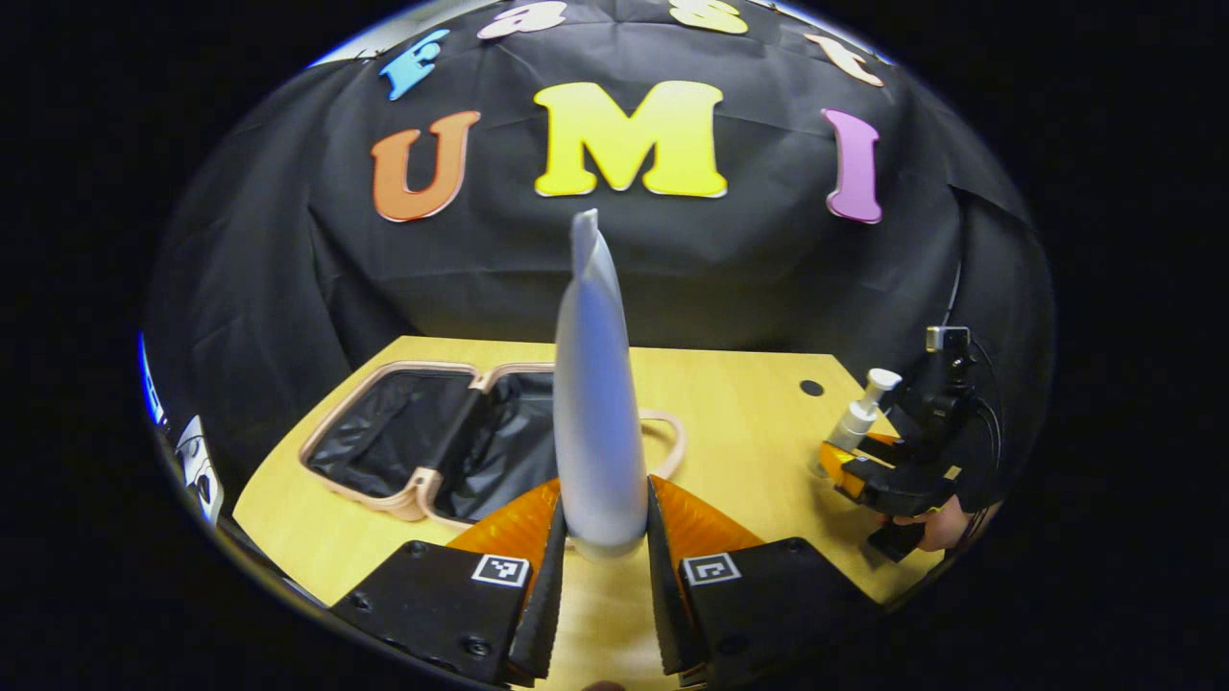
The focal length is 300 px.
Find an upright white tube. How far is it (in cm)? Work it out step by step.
Location: (598, 402)
Edges: (553, 388), (632, 378)
Size in the image = sqrt((632 - 553)**2 + (388 - 378)**2) = 80 px
Physical size ~ 2.6 cm
Distance from the camera = focal length * physical size / size in the image = 300 * 2.6 / 80 = 9.8 cm
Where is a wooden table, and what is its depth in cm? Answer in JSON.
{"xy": [749, 422], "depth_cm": 42.6}
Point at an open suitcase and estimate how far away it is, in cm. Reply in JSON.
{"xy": [422, 445], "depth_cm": 31.5}
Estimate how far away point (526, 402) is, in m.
0.458
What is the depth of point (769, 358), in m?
0.587
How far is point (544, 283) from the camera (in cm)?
57.2
